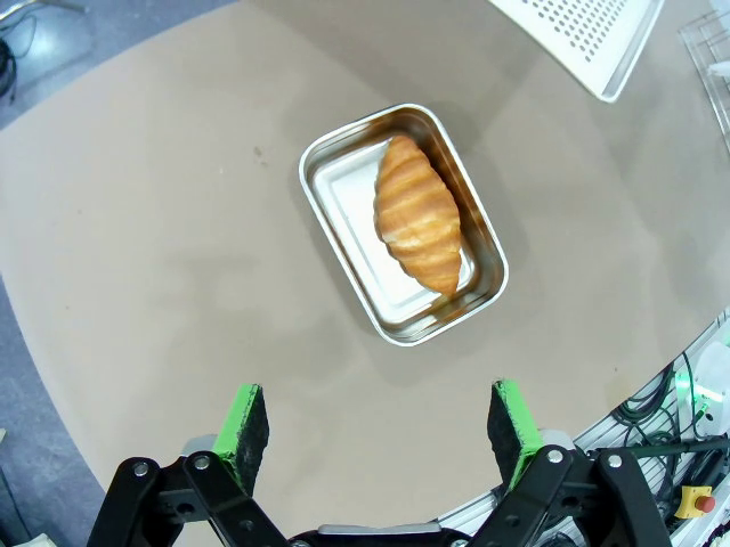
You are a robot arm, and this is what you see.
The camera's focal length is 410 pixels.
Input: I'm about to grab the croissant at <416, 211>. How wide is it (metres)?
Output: 0.070 metres.
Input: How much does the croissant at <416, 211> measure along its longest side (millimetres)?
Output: 117 millimetres.
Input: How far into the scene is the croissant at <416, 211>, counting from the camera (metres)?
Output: 0.339 metres.
